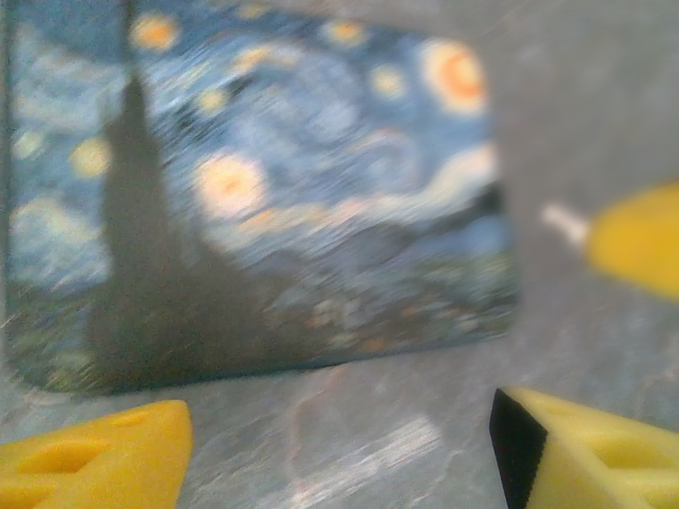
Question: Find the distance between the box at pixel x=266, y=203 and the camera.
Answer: 13.8 cm.

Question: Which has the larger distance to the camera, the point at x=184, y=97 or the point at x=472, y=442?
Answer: The point at x=472, y=442.

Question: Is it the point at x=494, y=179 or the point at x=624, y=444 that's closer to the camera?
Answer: The point at x=624, y=444.

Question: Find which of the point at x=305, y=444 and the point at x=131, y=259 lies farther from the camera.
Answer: The point at x=305, y=444.

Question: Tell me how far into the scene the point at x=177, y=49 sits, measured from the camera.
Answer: 13.5 cm.

